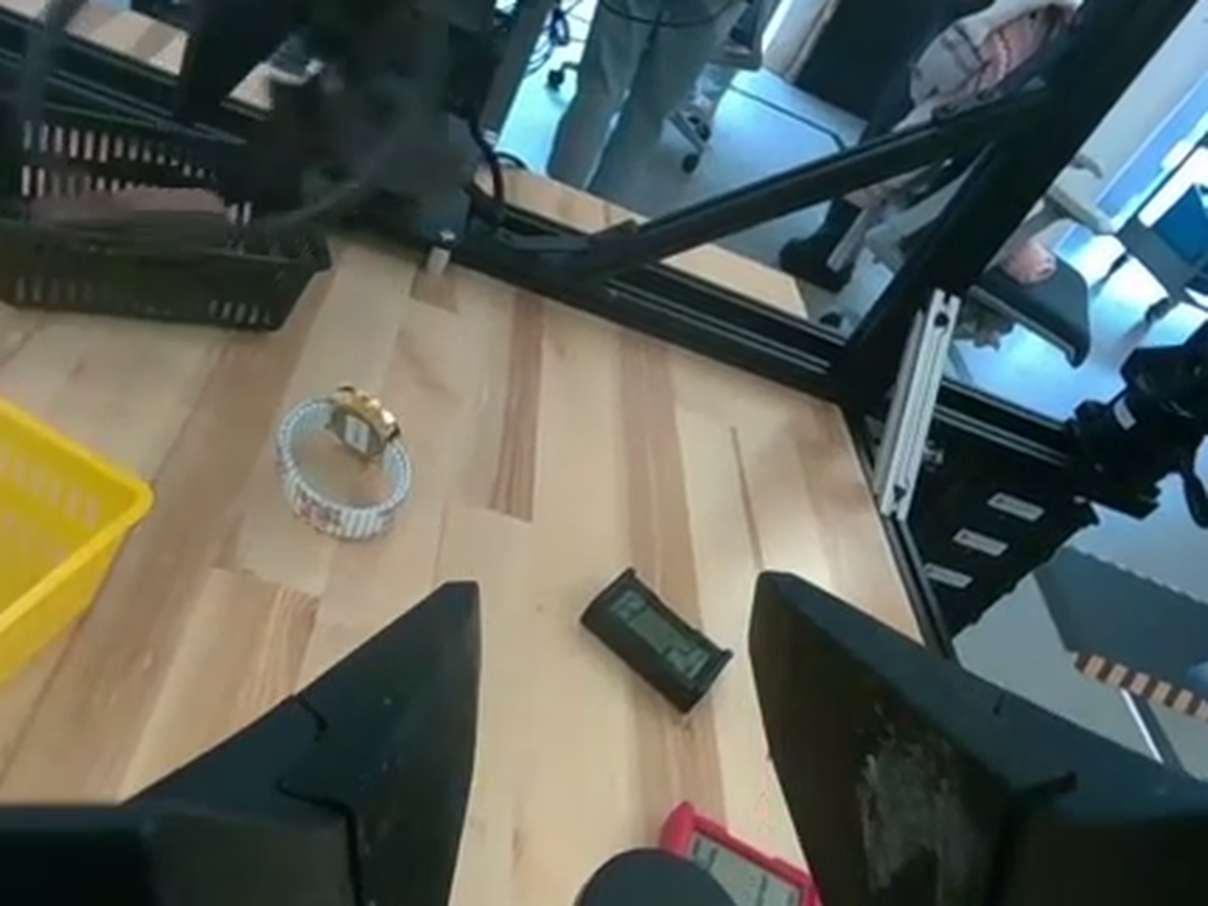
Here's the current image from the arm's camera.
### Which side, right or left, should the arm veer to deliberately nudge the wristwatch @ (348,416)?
Left

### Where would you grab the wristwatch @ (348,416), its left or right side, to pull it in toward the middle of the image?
Right

